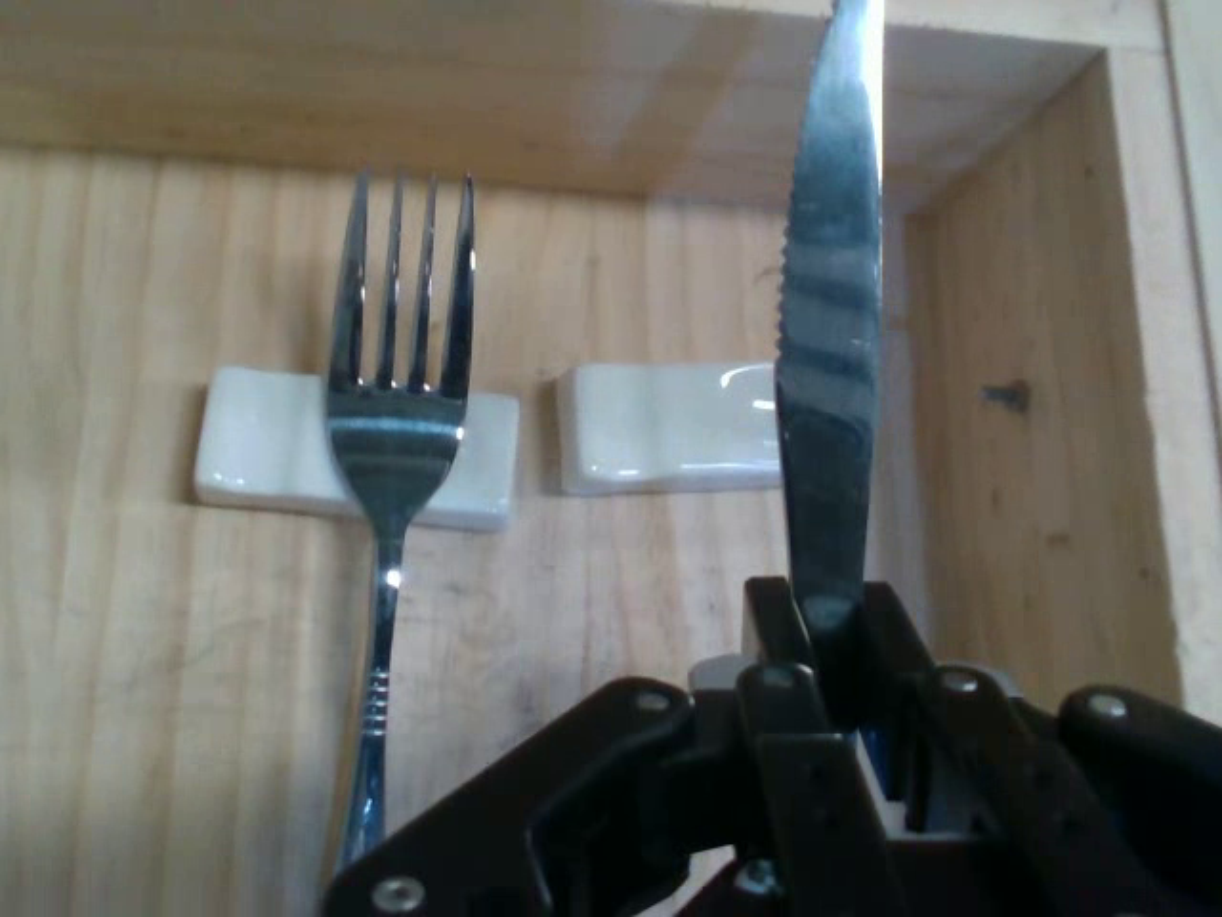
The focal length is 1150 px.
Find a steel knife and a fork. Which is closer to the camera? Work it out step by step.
Steel knife: pixel (833, 365), depth: about 17.0 cm
Fork: pixel (392, 442), depth: about 27.1 cm
Comparison: 17.0 < 27.1
Closer: steel knife
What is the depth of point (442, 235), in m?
0.302
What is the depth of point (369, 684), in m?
0.265
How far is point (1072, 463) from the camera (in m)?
0.261
